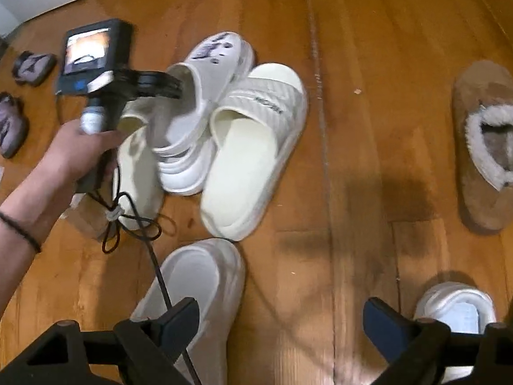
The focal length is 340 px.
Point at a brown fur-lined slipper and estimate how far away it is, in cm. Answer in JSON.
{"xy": [493, 144], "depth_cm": 29.6}
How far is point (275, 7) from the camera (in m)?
0.545
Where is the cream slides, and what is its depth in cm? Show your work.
Location: (252, 148)
Endpoints: (212, 133), (285, 167)
Apparent size = √((285 - 212)² + (167 - 133)²) = 81 px
Real size ≈ 10.7 cm
Distance from the camera = focal length × real size / apparent size = 340 × 10.7 / 81 = 44.9 cm
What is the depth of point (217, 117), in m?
0.406
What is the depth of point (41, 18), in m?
1.030
